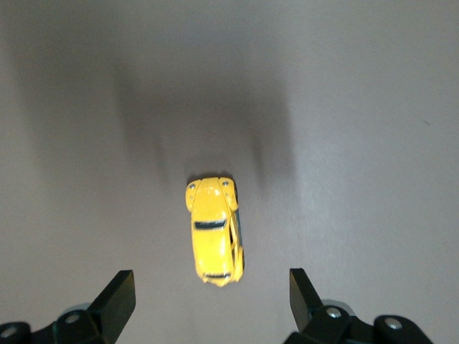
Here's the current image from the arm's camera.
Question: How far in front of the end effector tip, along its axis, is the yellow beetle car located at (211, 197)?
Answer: 7.8 cm

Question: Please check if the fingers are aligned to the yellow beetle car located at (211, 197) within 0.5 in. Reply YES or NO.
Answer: NO

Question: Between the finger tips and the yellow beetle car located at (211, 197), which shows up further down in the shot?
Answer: the finger tips

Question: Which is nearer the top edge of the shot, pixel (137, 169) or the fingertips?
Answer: pixel (137, 169)

